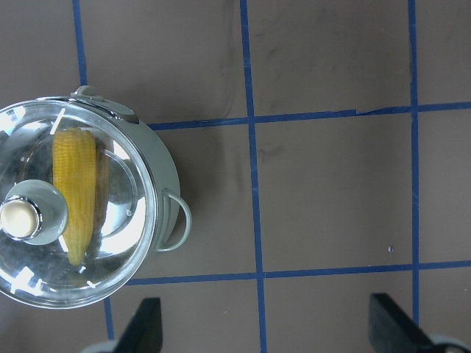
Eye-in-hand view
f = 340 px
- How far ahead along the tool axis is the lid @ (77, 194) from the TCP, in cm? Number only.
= 24.9
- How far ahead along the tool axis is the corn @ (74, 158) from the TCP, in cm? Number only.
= 25.6
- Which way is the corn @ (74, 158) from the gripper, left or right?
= left
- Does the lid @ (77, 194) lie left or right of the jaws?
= left
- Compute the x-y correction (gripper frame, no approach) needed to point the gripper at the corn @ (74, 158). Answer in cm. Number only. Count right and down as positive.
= [-20.8, -5.7]
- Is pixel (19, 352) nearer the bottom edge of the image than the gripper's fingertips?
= yes
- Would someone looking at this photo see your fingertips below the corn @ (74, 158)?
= yes
